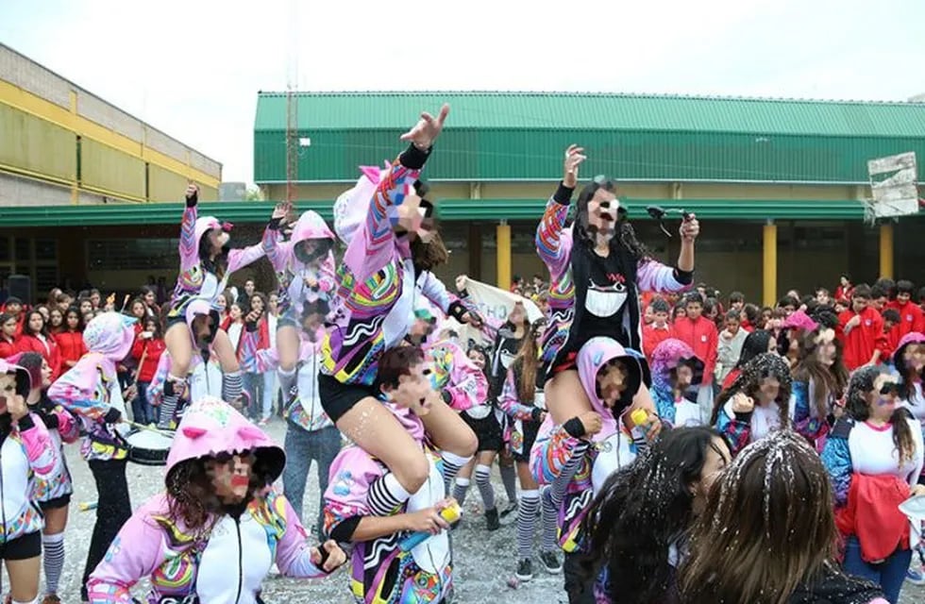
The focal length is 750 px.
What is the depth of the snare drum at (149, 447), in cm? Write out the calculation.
Endpoints: (126, 439), (173, 439)
Actual size ≈ 25.5 cm
Apparent size = 173 − 126 = 47 px
Depth = focal length × actual size ÷ apparent size = 750 × 25.5 ÷ 47 = 406.9 cm
